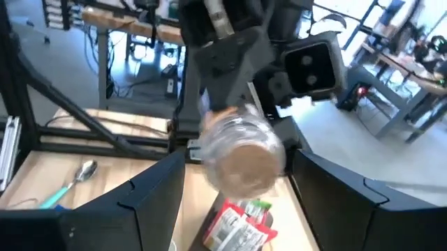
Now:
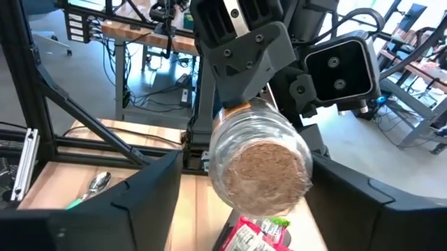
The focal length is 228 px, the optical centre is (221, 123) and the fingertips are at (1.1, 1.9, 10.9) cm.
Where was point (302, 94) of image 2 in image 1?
[279, 89]
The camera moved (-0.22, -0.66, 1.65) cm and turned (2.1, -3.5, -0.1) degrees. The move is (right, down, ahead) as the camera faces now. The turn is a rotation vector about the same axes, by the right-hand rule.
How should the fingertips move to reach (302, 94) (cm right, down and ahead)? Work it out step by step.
In image 1: (279, 89)
Lens distortion: small
With the camera's turn undone = (279, 89) rotated by (-2.1, 3.5, 0.1) degrees = (294, 97)
Parallax in x = 294 − 302 = -8 px, too small to triangulate
Estimated depth ≈ 18.6 cm
Right of the camera = (x − centre x) × depth / focal length = (302 − 221) × 18.6 / 228 = 6.6 cm
Down from the camera = (y − centre y) × depth / focal length = (94 − 123) × 18.6 / 228 = -2.4 cm
Offset = (right, down, depth) − fingertips = (6.6, -2.4, 18.6) − (1.1, 1.9, 10.9) = (5.5, -4.3, 7.7) cm
Between the fingers? no
